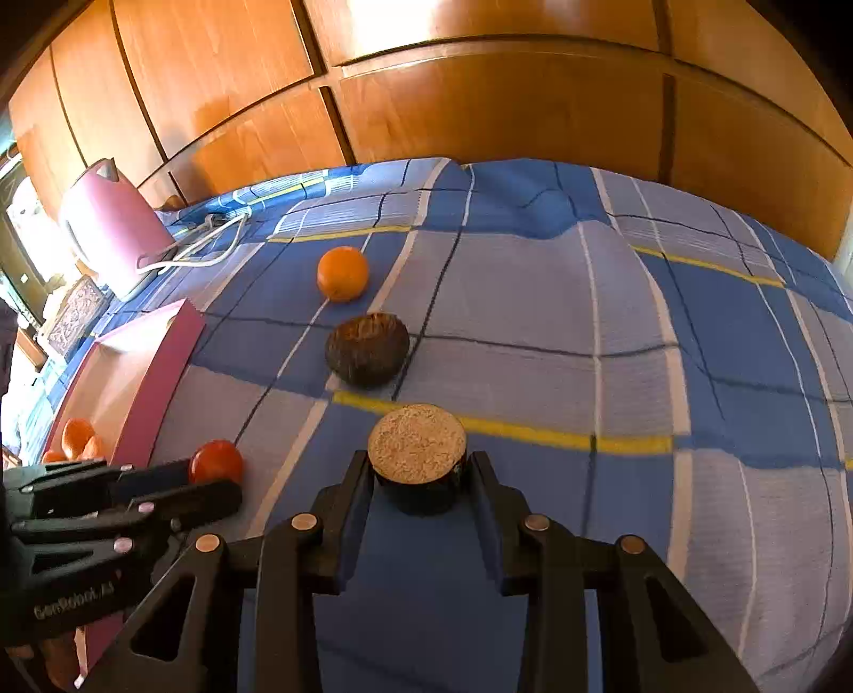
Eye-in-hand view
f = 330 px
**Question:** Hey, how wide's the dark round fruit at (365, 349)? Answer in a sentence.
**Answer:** Measured across, the dark round fruit at (365, 349) comes to 4.3 centimetres.

